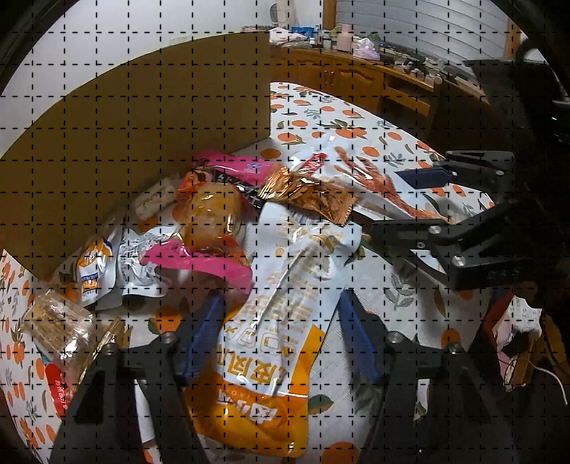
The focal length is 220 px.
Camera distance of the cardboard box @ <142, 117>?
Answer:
0.119 meters
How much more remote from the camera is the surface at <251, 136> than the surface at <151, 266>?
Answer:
0.096 meters
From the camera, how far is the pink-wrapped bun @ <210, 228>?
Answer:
0.120 meters
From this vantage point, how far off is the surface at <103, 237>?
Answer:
0.140 meters
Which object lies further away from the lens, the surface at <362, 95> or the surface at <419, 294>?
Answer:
The surface at <362, 95>
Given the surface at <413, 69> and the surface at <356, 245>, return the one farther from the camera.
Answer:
The surface at <413, 69>
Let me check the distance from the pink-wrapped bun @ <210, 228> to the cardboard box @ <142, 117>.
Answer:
0.104 meters
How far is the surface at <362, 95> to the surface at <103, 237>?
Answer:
1.393 meters
